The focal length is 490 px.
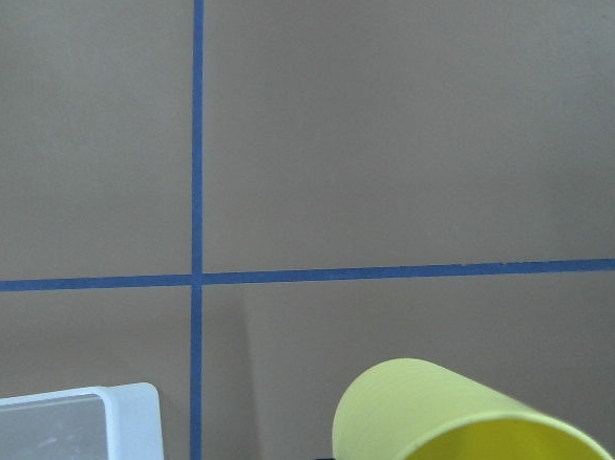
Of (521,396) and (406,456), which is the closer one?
(406,456)

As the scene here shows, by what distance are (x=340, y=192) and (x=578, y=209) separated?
204 millimetres

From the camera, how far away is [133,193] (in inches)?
17.99

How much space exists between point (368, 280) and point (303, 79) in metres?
0.199

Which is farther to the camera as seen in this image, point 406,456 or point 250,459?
point 250,459

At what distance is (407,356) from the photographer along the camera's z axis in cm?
41.0

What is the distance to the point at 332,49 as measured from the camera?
1.521 feet

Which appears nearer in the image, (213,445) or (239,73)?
(213,445)

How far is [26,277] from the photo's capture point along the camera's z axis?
45.3 cm

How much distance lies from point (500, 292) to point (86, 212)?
1.242 feet

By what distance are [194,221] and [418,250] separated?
0.664ft

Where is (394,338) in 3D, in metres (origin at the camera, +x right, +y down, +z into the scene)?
(0.073, 0.092, 0.413)

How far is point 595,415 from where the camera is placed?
38.8cm

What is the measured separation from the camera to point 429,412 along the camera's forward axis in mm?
152

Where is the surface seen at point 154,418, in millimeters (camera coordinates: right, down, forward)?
(-125, 155, 400)

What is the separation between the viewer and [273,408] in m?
0.413

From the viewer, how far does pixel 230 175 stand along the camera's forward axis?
452 mm

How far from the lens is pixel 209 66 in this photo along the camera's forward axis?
472 mm

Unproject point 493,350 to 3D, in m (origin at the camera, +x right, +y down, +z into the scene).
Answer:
(0.154, 0.100, 0.404)

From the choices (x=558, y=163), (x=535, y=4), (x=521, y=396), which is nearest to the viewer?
(x=521, y=396)

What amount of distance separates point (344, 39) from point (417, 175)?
150 millimetres

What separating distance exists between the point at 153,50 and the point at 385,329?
1.140ft

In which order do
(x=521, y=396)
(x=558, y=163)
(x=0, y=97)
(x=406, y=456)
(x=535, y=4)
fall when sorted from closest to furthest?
(x=406, y=456) < (x=521, y=396) < (x=558, y=163) < (x=535, y=4) < (x=0, y=97)
